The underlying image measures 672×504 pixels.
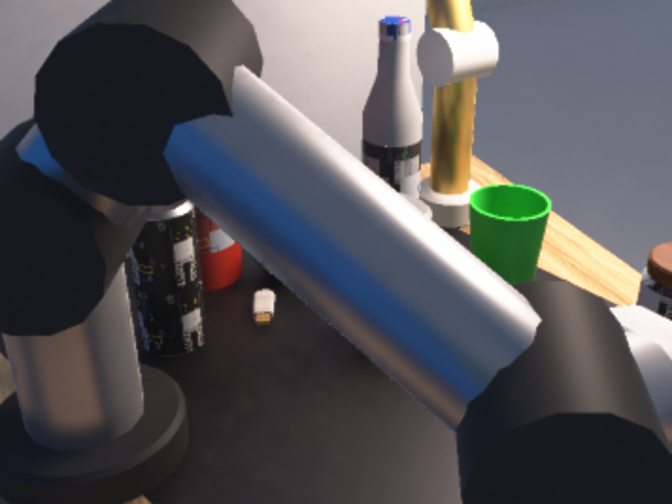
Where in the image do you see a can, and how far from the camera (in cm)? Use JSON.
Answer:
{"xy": [168, 282], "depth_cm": 69.1}

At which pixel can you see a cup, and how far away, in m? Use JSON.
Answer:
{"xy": [508, 236], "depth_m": 0.710}

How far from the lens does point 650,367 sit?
0.425 metres

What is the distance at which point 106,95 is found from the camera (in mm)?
445

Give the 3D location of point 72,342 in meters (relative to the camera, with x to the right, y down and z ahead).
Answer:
(-0.158, 0.055, 0.546)

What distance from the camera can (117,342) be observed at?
567mm

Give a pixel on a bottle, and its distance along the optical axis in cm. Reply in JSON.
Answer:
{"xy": [393, 114], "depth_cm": 81.6}

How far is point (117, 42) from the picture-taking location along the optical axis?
0.431 m

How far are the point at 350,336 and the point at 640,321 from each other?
21.1 cm

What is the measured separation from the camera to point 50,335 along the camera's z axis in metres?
0.520

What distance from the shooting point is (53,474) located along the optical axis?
0.566m

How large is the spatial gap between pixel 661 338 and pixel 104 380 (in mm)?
354

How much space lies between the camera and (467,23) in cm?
84.1

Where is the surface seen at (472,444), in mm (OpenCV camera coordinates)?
(62, 86, 375)

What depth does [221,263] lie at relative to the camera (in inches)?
32.03
